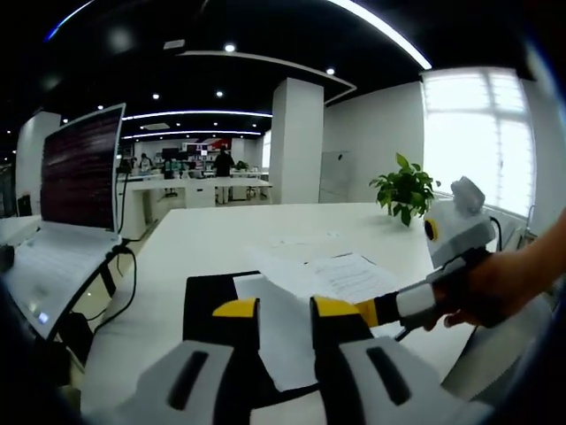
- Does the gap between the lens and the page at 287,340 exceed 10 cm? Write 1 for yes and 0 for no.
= 1
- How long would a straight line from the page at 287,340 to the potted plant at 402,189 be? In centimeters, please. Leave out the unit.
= 88
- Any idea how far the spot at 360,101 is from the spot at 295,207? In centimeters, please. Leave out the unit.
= 311
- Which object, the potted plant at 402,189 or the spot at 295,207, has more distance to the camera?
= spot at 295,207
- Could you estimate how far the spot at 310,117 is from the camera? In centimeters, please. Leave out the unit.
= 284
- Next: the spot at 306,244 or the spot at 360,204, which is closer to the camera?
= spot at 306,244
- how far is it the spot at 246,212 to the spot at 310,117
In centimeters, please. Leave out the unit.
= 254
